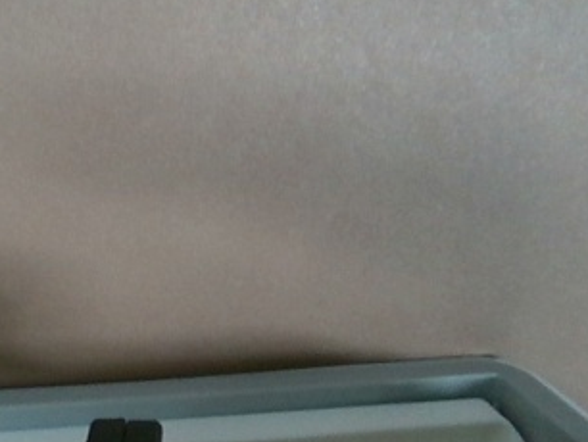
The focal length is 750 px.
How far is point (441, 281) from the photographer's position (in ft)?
0.793

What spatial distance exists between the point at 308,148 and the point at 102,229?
0.202ft

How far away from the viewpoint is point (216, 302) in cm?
21.8

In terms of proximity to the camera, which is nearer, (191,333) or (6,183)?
(6,183)

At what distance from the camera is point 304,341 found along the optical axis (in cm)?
23.2

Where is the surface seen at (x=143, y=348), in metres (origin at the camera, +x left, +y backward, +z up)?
(0.044, -0.215, -0.037)

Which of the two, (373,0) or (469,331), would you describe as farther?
(469,331)

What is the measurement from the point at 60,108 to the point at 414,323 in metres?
0.128

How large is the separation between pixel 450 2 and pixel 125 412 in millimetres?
145

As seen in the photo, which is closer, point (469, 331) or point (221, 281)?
point (221, 281)

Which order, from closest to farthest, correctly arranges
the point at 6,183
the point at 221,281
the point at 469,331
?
the point at 6,183 < the point at 221,281 < the point at 469,331

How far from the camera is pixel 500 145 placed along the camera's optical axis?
233 mm

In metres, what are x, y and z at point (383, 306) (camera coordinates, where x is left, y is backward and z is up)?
(-0.027, -0.238, -0.026)

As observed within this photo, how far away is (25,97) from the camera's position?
0.182m

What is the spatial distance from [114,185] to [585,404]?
183 mm

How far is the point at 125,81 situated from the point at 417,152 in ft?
0.288

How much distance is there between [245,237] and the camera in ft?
0.704

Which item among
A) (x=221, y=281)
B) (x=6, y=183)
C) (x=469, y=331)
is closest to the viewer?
(x=6, y=183)

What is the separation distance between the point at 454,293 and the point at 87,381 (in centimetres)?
11.7

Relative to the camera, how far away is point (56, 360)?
0.207 m

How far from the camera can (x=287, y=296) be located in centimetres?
22.5

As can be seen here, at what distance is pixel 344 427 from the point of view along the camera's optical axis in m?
0.211

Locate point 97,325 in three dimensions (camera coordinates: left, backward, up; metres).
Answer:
(0.056, -0.208, -0.030)
